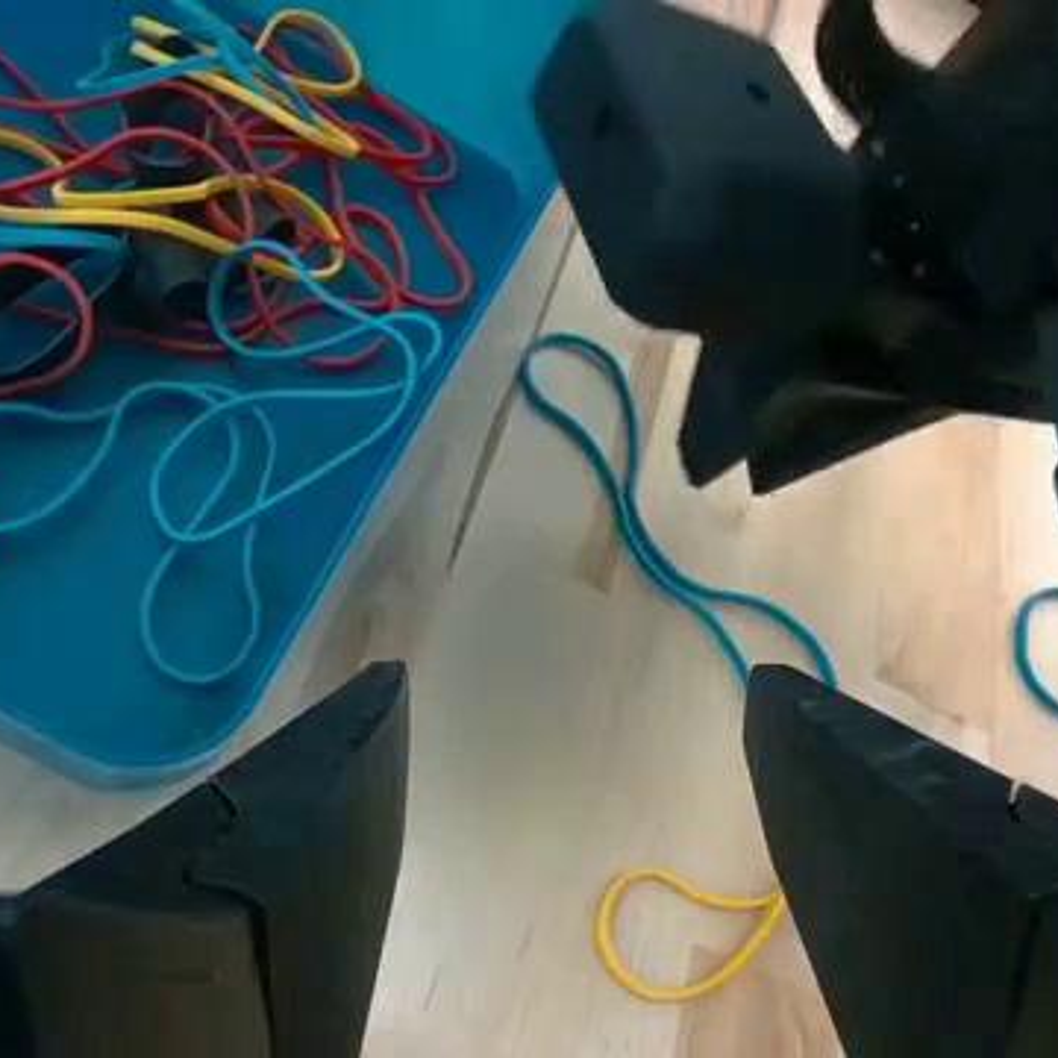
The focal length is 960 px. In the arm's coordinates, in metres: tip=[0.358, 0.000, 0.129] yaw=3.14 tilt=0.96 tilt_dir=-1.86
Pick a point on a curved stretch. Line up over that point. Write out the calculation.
Curved stretch: at (680, 586)
Where the gripper would land: (337, 901)
Gap right in the image ≈ 0.090 m
Gap up in the image ≈ 0.091 m
Image right, in the arm's axes = (cos(yaw), sin(yaw)) = (cos(3.14), sin(3.14)) = (-1.000, 0.002)
Image up, in the arm's axes = (-sin(yaw), cos(yaw)) = (-0.002, -1.000)
Move = gap right × image right + gap up × image up = 0.090 × (-1.000, 0.002) + 0.091 × (-0.002, -1.000) = (-0.090, -0.091) m
New position = tip + move = (0.358, 0.000) + (-0.090, -0.091) = (0.268, -0.091) m
Distance to move = √((-0.090)² + (-0.091)²) = 0.128 m
Lined up to begin with (within 0.02 m)? 0.128 ≥ 0.02, so no
